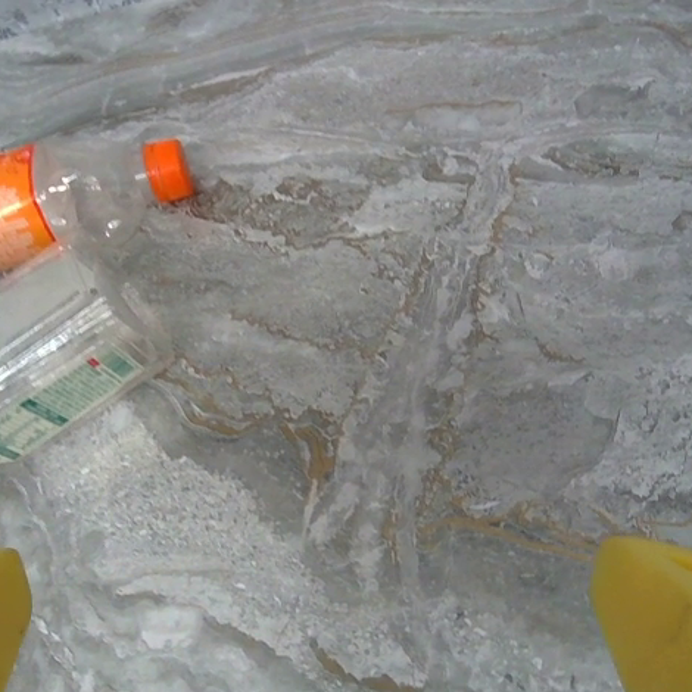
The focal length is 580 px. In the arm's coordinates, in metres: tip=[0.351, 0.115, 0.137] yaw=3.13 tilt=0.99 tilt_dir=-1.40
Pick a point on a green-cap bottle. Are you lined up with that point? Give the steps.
Green-cap bottle: pixel (15, 376)
Going straight down, the gripper lands at: (405, 627)
Error right in the picture ≈ -0.131 m
Error up in the picture ≈ 0.088 m
Picture right, in the arm's axes = (cos(yaw), sin(yaw)) = (cos(3.13), sin(3.13)) = (-1.000, 0.012)
Picture up, in the arm's axes = (-sin(yaw), cos(yaw)) = (-0.012, -1.000)
Move = error right × picture right + error up × picture up = -0.131 × (-1.000, 0.012) + 0.088 × (-0.012, -1.000) = (0.130, -0.090) m
Goal = tip + move = (0.351, 0.115) + (0.130, -0.090) = (0.481, 0.025) m
Length of the move = √(0.130² + (-0.090)²) = 0.158 m
Lined up (within 0.02 m)? 0.158 ≥ 0.02, so no
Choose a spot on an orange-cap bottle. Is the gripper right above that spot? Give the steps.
Orange-cap bottle: pixel (24, 206)
Going straight down, the gripper lands at: (405, 627)
Error right in the picture ≈ -0.156 m
Error up in the picture ≈ 0.186 m
Picture right, in the arm's axes = (cos(yaw), sin(yaw)) = (cos(3.13), sin(3.13)) = (-1.000, 0.012)
Picture up, in the arm's axes = (-sin(yaw), cos(yaw)) = (-0.012, -1.000)
Move = error right × picture right + error up × picture up = -0.156 × (-1.000, 0.012) + 0.186 × (-0.012, -1.000) = (0.154, -0.188) m
Goal = tip + move = (0.351, 0.115) + (0.154, -0.188) = (0.505, -0.073) m
Length of the move = √(0.154² + (-0.188)²) = 0.243 m
Lined up (within 0.02 m)? 0.243 ≥ 0.02, so no
